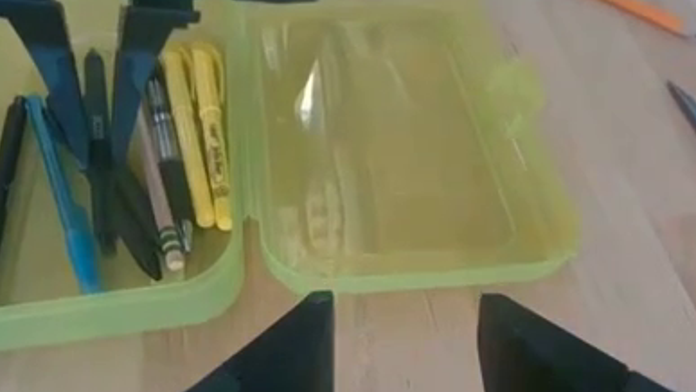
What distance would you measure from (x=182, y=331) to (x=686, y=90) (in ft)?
0.97

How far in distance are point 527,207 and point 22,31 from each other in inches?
8.98

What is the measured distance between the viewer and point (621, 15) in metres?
0.37

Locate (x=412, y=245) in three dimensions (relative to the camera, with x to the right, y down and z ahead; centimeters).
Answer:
(3.0, 2.3, 26.7)

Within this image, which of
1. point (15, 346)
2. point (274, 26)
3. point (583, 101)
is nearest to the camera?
point (15, 346)

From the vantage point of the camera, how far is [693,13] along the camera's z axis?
1.223 feet

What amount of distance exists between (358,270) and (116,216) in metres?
0.12

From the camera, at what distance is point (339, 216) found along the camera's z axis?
27.9cm

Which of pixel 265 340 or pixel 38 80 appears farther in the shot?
pixel 38 80

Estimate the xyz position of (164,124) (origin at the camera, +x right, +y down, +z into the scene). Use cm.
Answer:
(-9.6, -3.7, 30.8)

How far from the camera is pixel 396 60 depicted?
35.1cm

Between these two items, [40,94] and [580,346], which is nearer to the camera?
[580,346]

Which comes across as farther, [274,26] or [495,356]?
[274,26]

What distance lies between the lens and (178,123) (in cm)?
30.9

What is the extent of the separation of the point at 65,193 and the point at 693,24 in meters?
0.38

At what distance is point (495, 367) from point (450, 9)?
31.6cm

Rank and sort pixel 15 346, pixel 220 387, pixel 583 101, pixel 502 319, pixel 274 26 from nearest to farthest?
pixel 220 387 → pixel 502 319 → pixel 15 346 → pixel 583 101 → pixel 274 26

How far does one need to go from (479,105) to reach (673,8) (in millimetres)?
164

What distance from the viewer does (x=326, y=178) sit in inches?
11.59

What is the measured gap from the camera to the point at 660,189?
0.931 ft

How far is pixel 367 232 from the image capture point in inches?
10.72

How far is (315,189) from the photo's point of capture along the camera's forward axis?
0.29m

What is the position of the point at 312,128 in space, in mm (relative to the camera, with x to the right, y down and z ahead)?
(-19, -36, 317)
